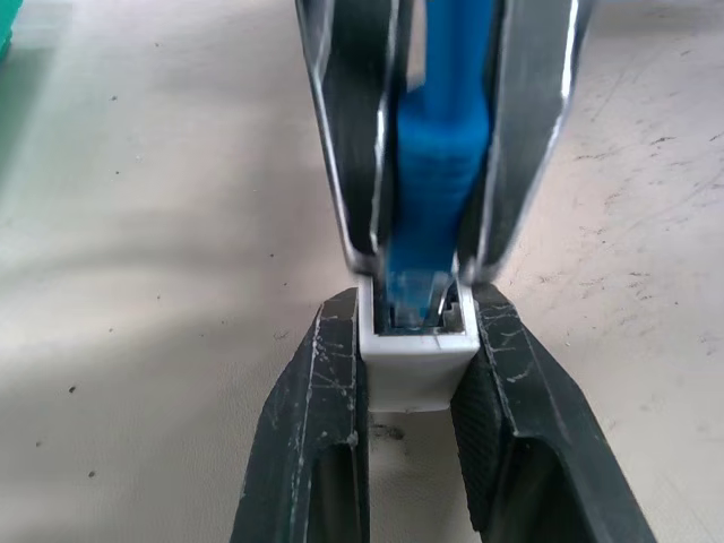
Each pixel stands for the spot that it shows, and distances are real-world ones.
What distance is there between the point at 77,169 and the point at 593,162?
0.148m

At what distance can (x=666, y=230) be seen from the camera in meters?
0.113

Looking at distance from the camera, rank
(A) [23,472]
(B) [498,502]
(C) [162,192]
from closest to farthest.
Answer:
(B) [498,502] → (A) [23,472] → (C) [162,192]

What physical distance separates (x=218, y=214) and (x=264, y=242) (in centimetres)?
1.6

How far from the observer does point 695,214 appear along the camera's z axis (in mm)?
115

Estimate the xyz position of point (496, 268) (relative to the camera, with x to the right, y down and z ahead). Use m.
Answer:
(0.022, -0.001, 0.072)

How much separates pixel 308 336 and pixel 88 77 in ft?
0.446

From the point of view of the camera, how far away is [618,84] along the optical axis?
0.452ft

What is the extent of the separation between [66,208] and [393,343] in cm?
10.5

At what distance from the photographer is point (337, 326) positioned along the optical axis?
0.246ft

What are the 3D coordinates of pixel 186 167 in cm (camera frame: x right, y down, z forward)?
(-5.0, -3.0, 12.6)

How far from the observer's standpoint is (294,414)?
0.201ft

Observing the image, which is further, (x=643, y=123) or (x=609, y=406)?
(x=643, y=123)

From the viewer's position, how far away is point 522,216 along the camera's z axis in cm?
6.5

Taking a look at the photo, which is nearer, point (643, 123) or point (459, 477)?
point (459, 477)

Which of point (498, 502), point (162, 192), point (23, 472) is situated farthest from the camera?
point (162, 192)

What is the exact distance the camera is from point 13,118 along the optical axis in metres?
0.140

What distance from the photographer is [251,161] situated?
0.412 feet

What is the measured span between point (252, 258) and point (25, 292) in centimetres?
5.7

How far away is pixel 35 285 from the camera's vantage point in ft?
0.360

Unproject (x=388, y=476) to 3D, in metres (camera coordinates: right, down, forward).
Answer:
(0.005, 0.036, 0.078)

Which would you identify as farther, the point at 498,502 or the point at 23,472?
the point at 23,472

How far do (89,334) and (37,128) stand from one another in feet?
0.258
